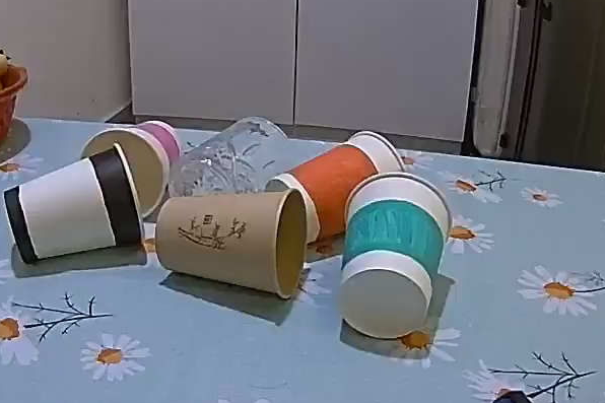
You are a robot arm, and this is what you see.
To put the orange cup located at (x=344, y=166) at the brown cup located at (x=248, y=240), which way in the frame must it move? Answer with up or down.

down

Quick check: is the brown cup located at (x=248, y=240) more than 1.5 in wide? Yes or no?

yes

Moving the brown cup located at (x=248, y=240) toward the orange cup located at (x=344, y=166): is that a move to the left or to the right in this view?

right

